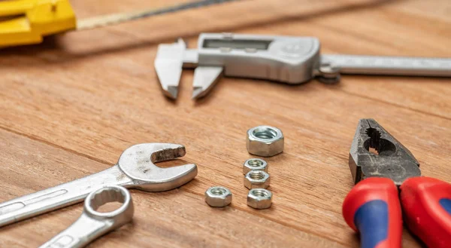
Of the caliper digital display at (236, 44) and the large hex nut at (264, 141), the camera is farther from the caliper digital display.
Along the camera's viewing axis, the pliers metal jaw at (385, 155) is 43 centimetres out.
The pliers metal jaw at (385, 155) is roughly 3 centimetres across.
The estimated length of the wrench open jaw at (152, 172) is 4 centimetres.
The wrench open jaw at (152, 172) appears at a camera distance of 44 centimetres.
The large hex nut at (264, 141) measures 2 centimetres across.
